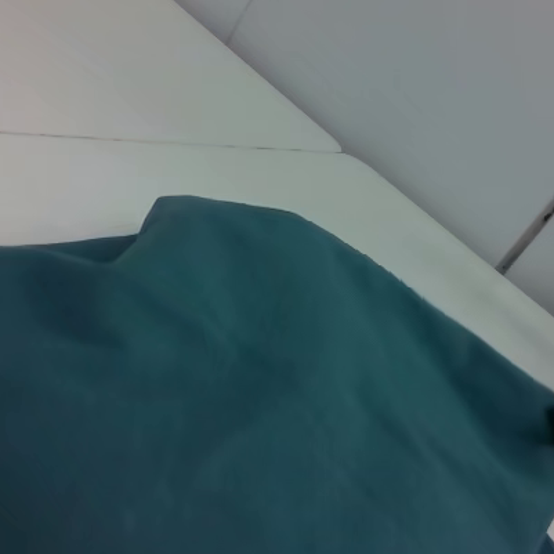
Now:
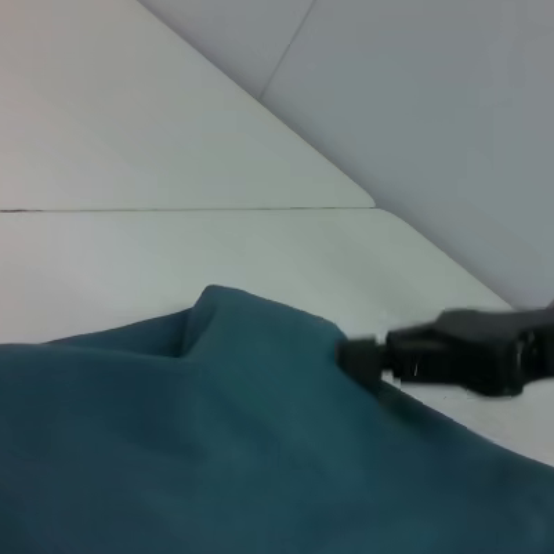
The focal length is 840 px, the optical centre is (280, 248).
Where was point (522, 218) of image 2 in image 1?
[486, 165]
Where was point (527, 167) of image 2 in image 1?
[491, 113]
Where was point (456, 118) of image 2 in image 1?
[422, 63]
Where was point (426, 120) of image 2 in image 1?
[392, 66]
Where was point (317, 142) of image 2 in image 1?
[284, 89]
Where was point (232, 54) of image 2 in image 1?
out of view
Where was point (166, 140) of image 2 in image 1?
[129, 75]
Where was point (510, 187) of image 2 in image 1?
[474, 133]
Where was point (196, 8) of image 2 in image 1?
out of view
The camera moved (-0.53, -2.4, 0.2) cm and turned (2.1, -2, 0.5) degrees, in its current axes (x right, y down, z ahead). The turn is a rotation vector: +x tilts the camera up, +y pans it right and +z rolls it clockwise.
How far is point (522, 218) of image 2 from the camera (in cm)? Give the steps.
Match in image 1: (486, 165)
Lens distortion: small
With the camera's turn undone = (486, 165) rotated by (-2.1, 2, -0.5) degrees = (516, 193)
Parallax in y = 193 - 218 = -25 px
Pixels from centre = 193 - 248 = -55 px
Depth = (focal length * move down - pixels from centre * move ahead) / parallax = (840 * (-2.4) - (-55) * 0.2) / (-25) = (-2016 - (-11)) / (-25) = -2005 / (-25) = 80.2 cm
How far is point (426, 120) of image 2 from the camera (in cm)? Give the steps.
Match in image 1: (392, 66)
Lens distortion: small
With the camera's turn undone = (392, 66) rotated by (-2.1, 2, -0.5) degrees = (420, 96)
Parallax in y = 96 - 120 = -24 px
Pixels from centre = 96 - 248 = -152 px
Depth = (focal length * move down - pixels from centre * move ahead) / parallax = (840 * (-2.4) - (-152) * 0.2) / (-24) = (-2016 - (-30.4)) / (-24) = -1985.6 / (-24) = 82.7 cm
